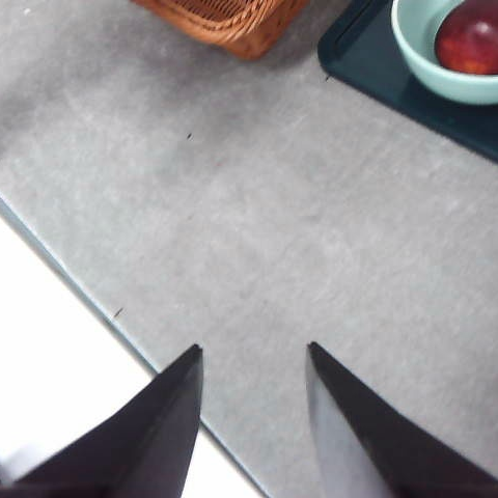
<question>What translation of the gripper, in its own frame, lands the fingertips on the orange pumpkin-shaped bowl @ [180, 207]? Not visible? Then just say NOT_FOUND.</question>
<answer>NOT_FOUND</answer>
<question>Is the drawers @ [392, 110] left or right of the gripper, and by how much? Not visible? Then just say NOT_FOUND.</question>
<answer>NOT_FOUND</answer>
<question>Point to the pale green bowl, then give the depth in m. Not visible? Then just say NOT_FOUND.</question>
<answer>[431, 74], 0.282m</answer>
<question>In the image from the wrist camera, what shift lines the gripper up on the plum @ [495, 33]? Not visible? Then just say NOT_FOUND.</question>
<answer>0.143m to the right, then 0.090m up</answer>
